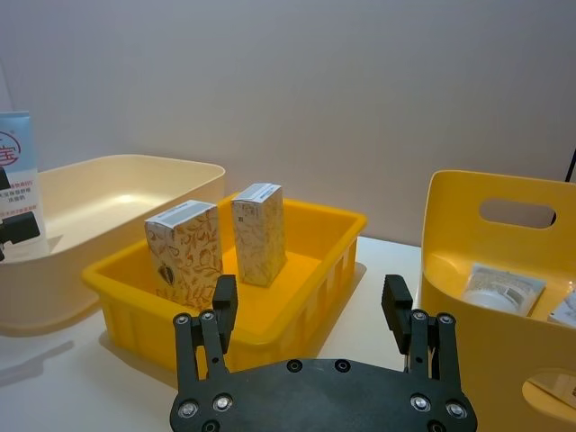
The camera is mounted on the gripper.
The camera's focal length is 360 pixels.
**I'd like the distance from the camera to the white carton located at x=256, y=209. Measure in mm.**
approx. 353 millimetres

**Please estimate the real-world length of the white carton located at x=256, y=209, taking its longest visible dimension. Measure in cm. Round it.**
approx. 11 centimetres

